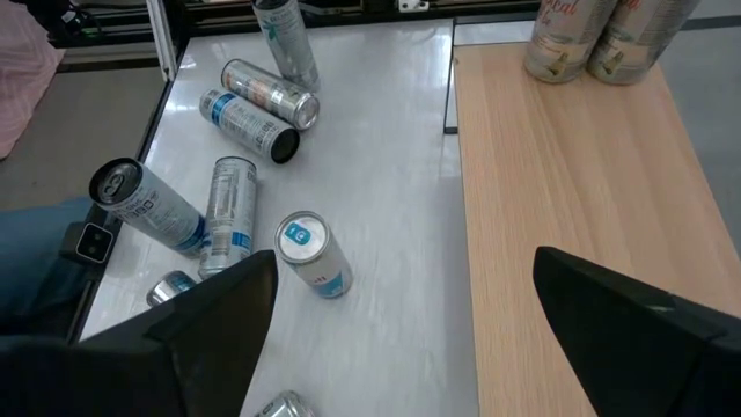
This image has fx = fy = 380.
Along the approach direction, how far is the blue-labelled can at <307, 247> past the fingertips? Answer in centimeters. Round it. The fingertips would draw level with the blue-labelled can at <307, 247> after a forward move of 21 centimeters.
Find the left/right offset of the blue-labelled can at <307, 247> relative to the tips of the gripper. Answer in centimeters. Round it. The lateral move that lines the hand up with the blue-labelled can at <307, 247> is 7 centimeters to the left.
